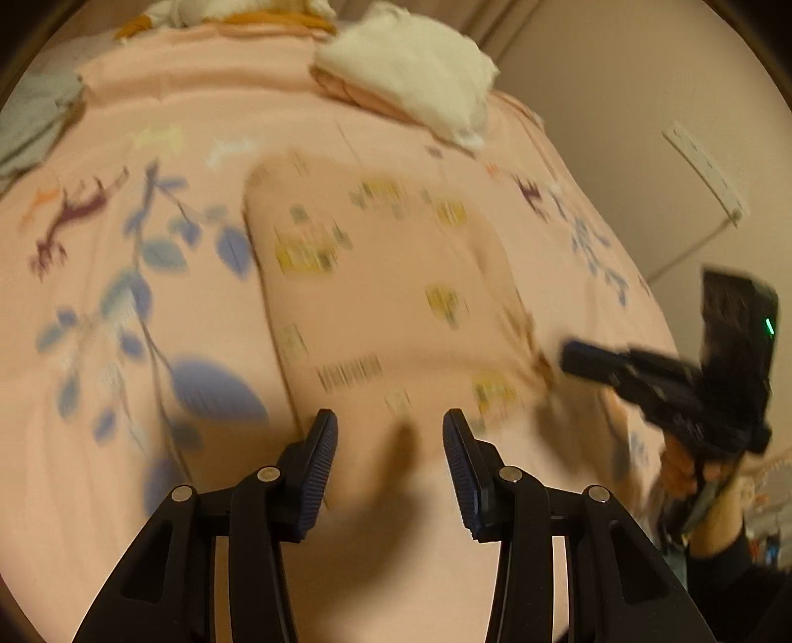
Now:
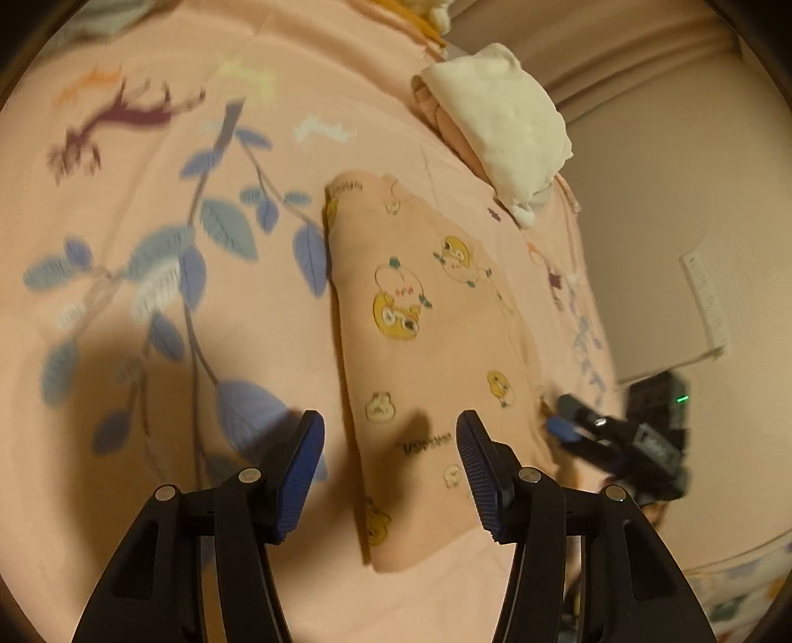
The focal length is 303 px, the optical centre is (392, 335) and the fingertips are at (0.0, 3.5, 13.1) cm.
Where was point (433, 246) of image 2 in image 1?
[354, 196]
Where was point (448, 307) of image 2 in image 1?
[375, 243]
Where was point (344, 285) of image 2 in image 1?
[264, 256]
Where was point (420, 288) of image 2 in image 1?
[340, 234]
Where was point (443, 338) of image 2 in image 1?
[370, 270]
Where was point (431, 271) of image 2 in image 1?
[353, 217]
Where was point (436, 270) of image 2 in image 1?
[359, 216]
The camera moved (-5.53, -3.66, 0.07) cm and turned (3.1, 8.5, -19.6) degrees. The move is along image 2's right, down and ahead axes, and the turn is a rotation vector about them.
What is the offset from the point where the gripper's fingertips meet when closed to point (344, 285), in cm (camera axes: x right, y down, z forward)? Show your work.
Same point in image 1: (264, 256)
Lens distortion: too large to triangulate
Depth ≈ 14.7 cm
Right of the camera = (x − centre x) × depth ÷ focal length = (344 − 392) × 14.7 ÷ 303 = -2.3 cm
Down from the camera = (y − centre y) × depth ÷ focal length = (285 − 335) × 14.7 ÷ 303 = -2.4 cm
Offset = (right, down, depth) − fingertips = (-2.3, -2.4, 14.7) − (0.0, 3.5, 13.1) = (-2.3, -5.9, 1.6) cm
Between the fingers? no
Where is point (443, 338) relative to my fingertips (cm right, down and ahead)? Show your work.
Same point in image 1: (370, 270)
Lens distortion: small
Without the rotation = (370, 270) rotated by (-3.1, -8.5, 19.6) degrees = (346, 274)
Shift in x = 346 − 443 = -97 px
Pixels from centre = 346 − 392 = -46 px
Depth = (focal length × move right − pixels from centre × move ahead) ÷ shift = (303 × (-5.53) − (-46) × 0.07) ÷ (-97) = (-1675.59 − (-3.22)) ÷ (-97) = -1672.37 ÷ (-97) = 17.2 cm
Right of the camera = (x − centre x) × depth ÷ focal length = (443 − 392) × 17.2 ÷ 303 = 2.9 cm
Down from the camera = (y − centre y) × depth ÷ focal length = (338 − 335) × 17.2 ÷ 303 = 0.2 cm
Offset = (right, down, depth) − fingertips = (2.9, 0.2, 17.2) − (0.0, 3.5, 13.1) = (2.9, -3.3, 4.1) cm
Between the fingers? no
